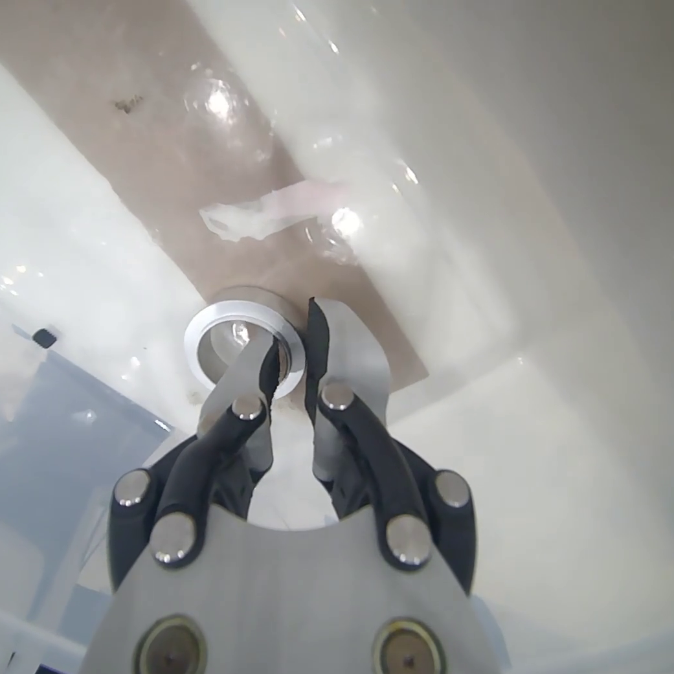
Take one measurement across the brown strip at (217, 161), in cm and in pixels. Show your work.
Real size: about 5.7 cm
Edges: (144, 226), (267, 119)
Size in pixels = sqrt((267 - 144)^2 + (226 - 119)^2) = 163 px
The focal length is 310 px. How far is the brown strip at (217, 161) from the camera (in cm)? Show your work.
Distance = focal length * real size / size in pixels = 310 * 5.7 / 163 = 10.8 cm
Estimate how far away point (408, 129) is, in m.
0.092
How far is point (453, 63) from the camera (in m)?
0.083
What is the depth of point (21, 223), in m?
0.116
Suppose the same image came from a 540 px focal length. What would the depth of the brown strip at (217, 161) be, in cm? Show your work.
Distance = focal length * real size / size in pixels = 540 * 5.7 / 163 = 18.9 cm
